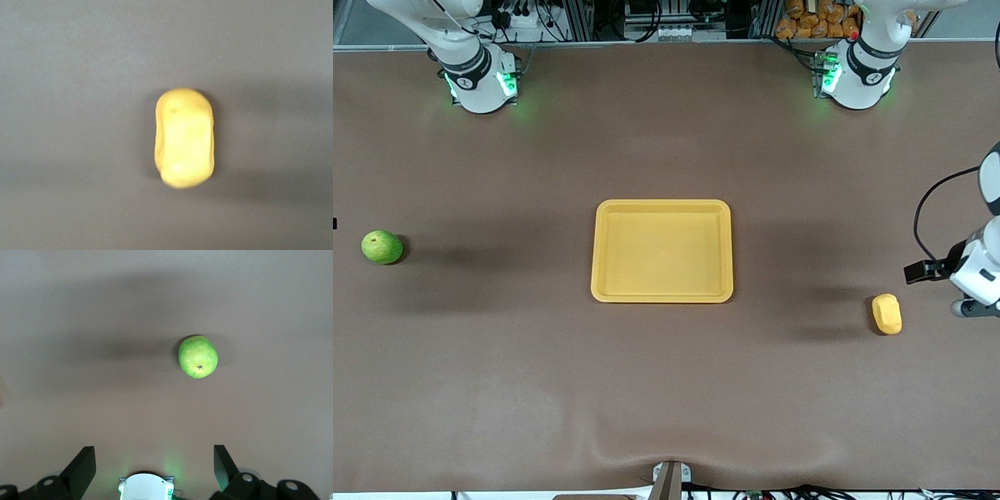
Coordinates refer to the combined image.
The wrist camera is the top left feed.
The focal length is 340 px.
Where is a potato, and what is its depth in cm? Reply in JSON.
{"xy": [185, 138], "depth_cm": 28.1}
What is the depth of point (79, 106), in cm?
33.1
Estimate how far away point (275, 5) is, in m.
0.306
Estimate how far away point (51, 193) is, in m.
0.351
